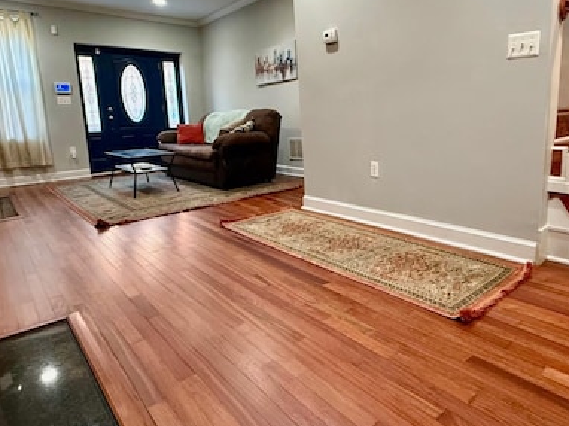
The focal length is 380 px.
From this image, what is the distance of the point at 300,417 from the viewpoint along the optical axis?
112 cm

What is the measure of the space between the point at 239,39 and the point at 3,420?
17.1 feet

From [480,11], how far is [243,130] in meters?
2.88

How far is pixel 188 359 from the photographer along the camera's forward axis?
4.70 ft

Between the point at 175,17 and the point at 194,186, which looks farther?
the point at 175,17

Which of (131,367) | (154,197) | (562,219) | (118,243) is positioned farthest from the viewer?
(154,197)

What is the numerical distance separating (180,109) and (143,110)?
1.96ft

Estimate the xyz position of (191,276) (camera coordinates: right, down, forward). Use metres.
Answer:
(-0.46, 0.31, 2.10)

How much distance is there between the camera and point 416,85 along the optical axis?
84.4 inches

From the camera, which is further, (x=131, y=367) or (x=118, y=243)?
(x=118, y=243)

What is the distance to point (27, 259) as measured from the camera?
102 inches

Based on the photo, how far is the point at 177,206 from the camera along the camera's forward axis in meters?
3.62

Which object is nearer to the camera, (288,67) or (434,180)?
(434,180)

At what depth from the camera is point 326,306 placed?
1678 mm

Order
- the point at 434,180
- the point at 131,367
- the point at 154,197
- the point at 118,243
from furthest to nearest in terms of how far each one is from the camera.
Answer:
the point at 154,197
the point at 118,243
the point at 434,180
the point at 131,367

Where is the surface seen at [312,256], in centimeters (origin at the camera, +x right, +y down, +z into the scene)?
(18, 24, 220)

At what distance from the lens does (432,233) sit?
2264 mm

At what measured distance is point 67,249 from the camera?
2.72 m

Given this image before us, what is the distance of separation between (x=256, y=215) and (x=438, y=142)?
160cm

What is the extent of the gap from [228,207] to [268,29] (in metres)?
2.75

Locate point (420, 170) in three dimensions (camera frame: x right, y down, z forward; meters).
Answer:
(0.87, -0.28, 2.25)

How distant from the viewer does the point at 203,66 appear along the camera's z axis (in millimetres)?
6371

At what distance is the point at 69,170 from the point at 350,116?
14.9ft
